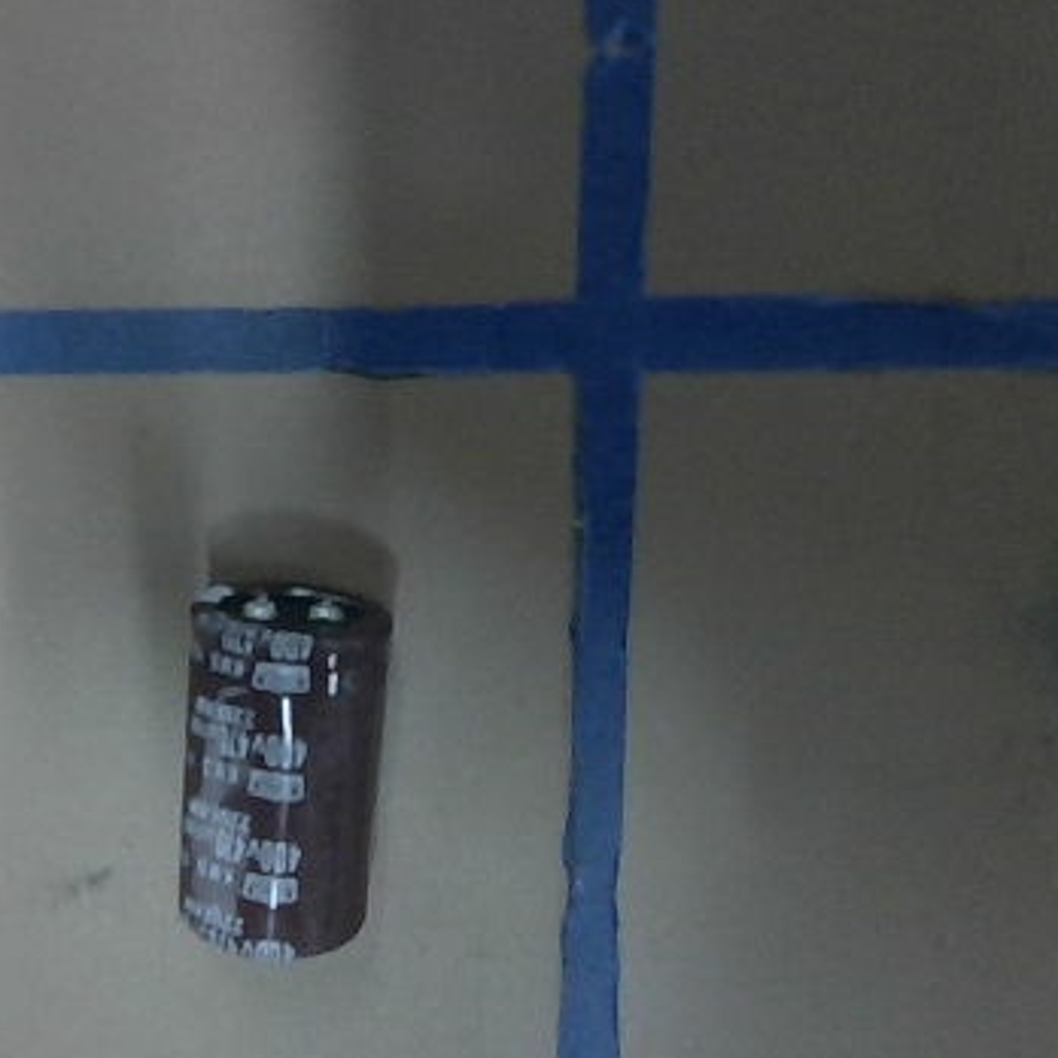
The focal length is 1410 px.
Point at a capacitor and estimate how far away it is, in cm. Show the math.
Pixel: (287, 664)
Edges: (274, 959), (293, 586)
Apparent size = sqrt((293 - 274)**2 + (959 - 586)**2) = 373 px
True size ~ 5.6 cm
Depth = focal length * true size / apparent size = 1410 * 5.6 / 373 = 21.2 cm
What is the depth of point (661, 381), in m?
0.210
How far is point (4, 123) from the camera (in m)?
0.208
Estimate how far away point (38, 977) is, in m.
0.246
